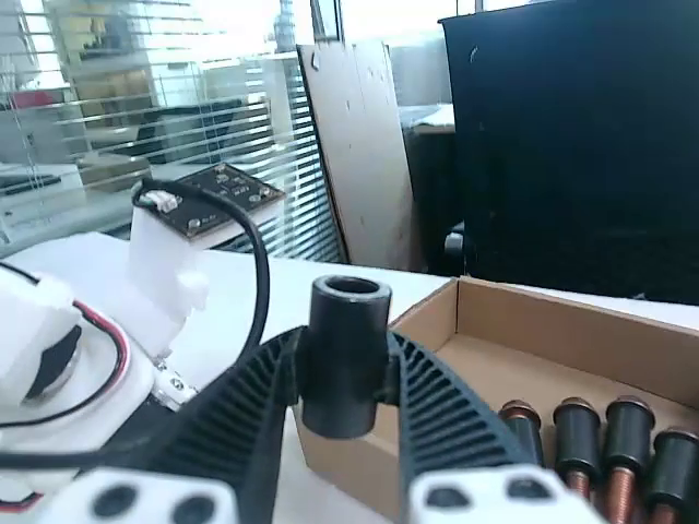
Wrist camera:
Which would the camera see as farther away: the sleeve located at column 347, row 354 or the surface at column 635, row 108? The surface at column 635, row 108 is deeper.
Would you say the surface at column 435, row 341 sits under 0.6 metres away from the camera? Yep
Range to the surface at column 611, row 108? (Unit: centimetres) 59.6 centimetres.
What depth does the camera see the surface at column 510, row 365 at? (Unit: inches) That's 12.3 inches.
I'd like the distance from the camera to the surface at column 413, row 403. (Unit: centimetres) I'd estimate 9.9 centimetres.
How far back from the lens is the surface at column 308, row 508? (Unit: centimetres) Depth: 24.6 centimetres.
